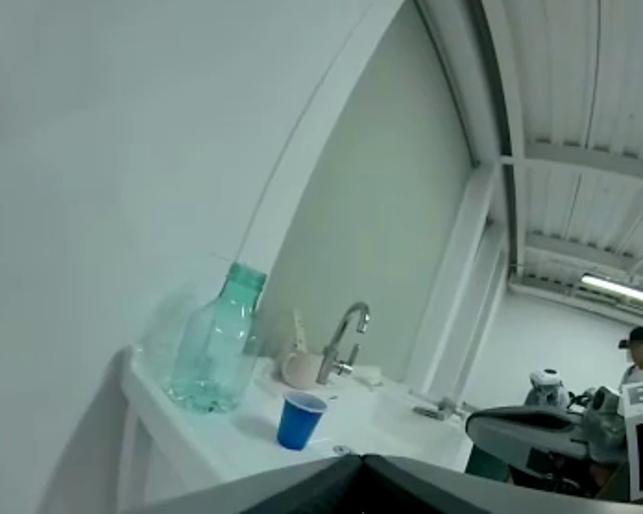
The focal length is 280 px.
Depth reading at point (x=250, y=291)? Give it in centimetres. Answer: Approximately 44 centimeters.
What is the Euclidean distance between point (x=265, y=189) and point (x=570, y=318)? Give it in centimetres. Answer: 517 centimeters
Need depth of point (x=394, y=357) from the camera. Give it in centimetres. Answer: Point (x=394, y=357) sits about 157 centimeters away.
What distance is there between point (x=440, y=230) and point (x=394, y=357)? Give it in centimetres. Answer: ~91 centimeters
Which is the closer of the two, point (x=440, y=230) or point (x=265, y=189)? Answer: That's point (x=265, y=189).
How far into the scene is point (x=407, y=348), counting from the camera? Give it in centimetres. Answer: It's about 173 centimeters away.
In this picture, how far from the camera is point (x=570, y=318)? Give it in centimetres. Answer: Roughly 346 centimeters.
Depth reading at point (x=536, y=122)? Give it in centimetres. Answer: I'd say 176 centimeters.
